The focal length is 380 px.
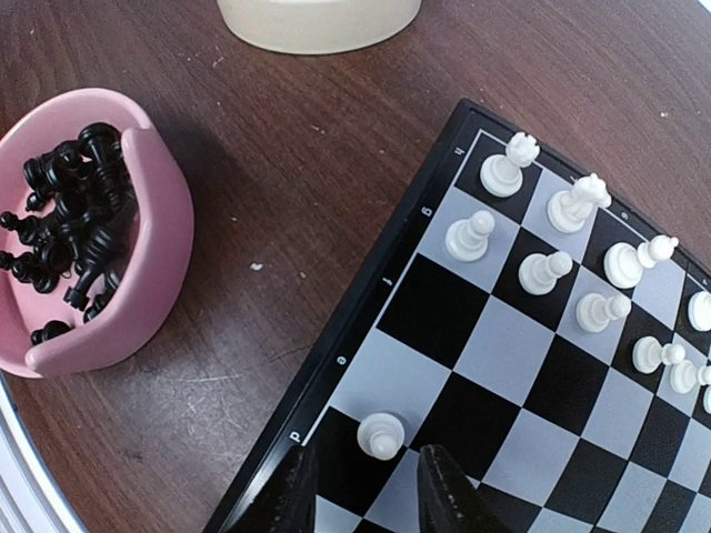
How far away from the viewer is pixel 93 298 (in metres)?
0.13

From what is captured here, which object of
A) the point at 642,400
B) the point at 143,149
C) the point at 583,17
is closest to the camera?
the point at 143,149

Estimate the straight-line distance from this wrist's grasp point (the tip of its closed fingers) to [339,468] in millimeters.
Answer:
32

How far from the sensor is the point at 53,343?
0.08 m

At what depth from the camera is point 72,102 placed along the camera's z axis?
5.05 inches

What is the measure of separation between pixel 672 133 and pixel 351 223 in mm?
222

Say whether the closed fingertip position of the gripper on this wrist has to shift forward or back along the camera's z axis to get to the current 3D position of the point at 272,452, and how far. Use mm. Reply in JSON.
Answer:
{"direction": "forward", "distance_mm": 26}

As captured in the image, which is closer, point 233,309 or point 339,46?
point 233,309

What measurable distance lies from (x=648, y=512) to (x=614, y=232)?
0.13 meters

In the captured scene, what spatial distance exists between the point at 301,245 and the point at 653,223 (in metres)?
0.17

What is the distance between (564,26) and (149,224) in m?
0.27

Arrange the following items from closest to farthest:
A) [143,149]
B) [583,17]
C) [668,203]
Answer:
1. [143,149]
2. [668,203]
3. [583,17]

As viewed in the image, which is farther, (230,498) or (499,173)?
(499,173)

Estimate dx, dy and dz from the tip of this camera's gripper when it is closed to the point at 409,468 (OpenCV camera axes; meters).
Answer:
(0.015, 0.017, 0.026)

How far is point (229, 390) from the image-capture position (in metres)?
0.14

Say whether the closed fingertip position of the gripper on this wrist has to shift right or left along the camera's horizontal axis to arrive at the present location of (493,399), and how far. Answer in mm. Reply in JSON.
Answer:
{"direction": "right", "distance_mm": 46}

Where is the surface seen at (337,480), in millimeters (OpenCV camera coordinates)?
(-8, 75, 116)

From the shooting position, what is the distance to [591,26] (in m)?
0.20

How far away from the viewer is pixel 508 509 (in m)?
0.11

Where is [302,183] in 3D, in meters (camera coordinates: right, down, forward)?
(-0.025, -0.034, 0.160)

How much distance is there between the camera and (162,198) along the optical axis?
118mm

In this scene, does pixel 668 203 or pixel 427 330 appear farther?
pixel 668 203

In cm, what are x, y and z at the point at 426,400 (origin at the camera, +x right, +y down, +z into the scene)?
(2.2, 4.8, 12.4)

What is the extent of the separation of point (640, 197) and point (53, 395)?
0.32m

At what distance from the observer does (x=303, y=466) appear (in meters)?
0.08

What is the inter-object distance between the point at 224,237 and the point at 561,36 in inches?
9.37

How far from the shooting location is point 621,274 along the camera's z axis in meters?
0.13
